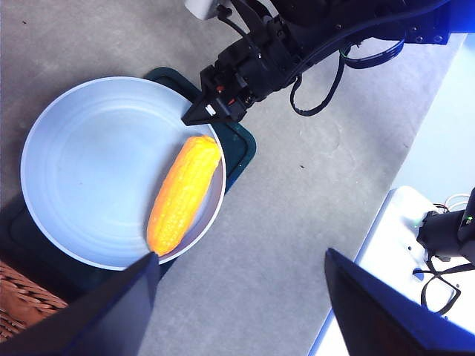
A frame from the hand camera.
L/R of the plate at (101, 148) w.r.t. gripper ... left
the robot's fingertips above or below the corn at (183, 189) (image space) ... below
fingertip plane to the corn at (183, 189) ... 9 inches
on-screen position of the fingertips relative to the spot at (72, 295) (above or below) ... above
